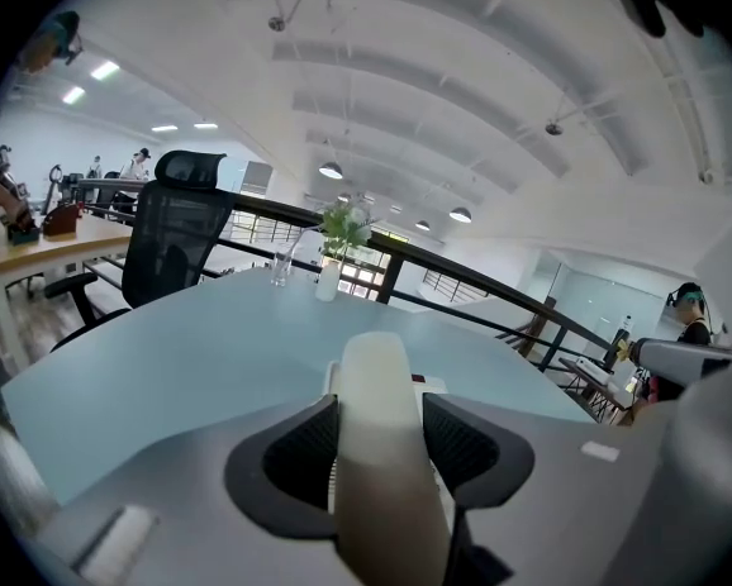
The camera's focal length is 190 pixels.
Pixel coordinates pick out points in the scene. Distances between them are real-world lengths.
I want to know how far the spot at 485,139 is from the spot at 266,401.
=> Best guess: 4.63 meters.
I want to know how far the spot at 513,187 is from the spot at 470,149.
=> Best guess: 1.45 meters.
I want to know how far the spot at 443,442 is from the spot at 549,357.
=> Best guess: 1.68 meters.
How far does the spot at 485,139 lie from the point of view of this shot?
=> It's 2.71 meters away.
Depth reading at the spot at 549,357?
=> Close to 1.03 meters.
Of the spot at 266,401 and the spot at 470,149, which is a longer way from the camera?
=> The spot at 470,149 lies farther out.
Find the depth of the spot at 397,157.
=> The spot at 397,157 sits about 4.39 meters away.
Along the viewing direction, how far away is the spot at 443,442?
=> Somewhere near 0.08 meters.
